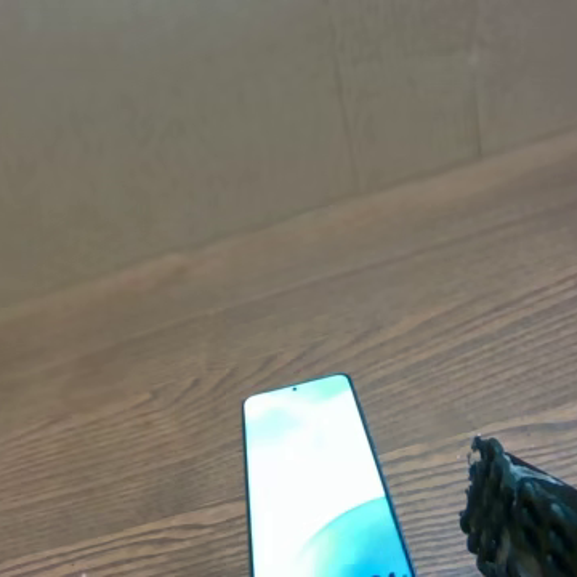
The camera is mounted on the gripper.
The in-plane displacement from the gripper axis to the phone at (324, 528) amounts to 0.05 m right and 0.16 m down.
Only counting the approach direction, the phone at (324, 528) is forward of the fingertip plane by 0.12 m.
